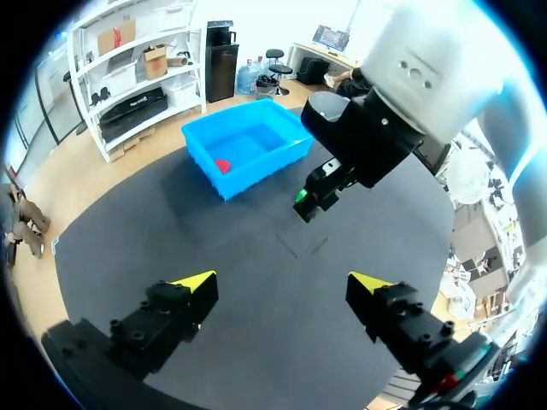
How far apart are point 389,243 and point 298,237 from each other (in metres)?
0.206

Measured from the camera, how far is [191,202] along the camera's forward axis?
289mm

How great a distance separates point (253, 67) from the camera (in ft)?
5.201

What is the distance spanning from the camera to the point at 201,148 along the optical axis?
0.856ft

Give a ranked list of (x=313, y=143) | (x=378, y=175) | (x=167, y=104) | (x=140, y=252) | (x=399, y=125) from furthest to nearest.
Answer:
(x=167, y=104) > (x=313, y=143) > (x=140, y=252) > (x=378, y=175) > (x=399, y=125)

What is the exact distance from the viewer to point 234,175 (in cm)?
25.4

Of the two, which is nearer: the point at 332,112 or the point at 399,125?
the point at 399,125

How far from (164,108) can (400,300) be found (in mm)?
1885

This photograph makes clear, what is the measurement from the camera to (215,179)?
0.853 ft

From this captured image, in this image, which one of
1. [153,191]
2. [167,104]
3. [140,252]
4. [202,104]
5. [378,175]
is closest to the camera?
[378,175]

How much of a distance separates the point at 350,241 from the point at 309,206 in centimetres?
17.1

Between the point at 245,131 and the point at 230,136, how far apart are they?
4.1 centimetres

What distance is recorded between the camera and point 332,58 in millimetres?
1631

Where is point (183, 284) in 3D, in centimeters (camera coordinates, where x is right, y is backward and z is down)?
(-5.2, -7.8, 4.0)

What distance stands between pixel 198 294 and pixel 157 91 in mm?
1954

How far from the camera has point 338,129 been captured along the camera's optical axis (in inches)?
5.51

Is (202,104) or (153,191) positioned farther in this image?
(202,104)

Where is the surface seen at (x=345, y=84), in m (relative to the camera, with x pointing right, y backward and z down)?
(0.687, -1.503, -1.342)

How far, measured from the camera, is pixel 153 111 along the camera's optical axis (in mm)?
1131

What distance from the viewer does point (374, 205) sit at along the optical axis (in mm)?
375

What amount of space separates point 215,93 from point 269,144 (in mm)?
1738

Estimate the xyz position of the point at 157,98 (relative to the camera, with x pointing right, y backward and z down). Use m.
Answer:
(-1.129, -1.113, -1.005)

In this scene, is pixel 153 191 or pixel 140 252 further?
pixel 153 191
